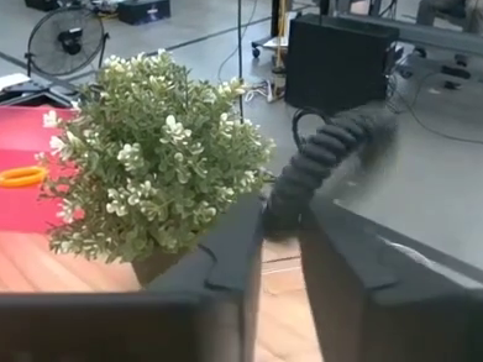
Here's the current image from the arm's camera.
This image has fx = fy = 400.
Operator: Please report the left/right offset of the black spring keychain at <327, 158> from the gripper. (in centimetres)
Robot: right: 1.0 cm
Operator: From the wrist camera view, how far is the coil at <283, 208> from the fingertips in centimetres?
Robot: 1.1 cm
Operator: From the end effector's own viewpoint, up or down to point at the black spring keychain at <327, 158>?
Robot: up
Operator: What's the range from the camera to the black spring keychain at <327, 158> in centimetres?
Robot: 9.7 cm
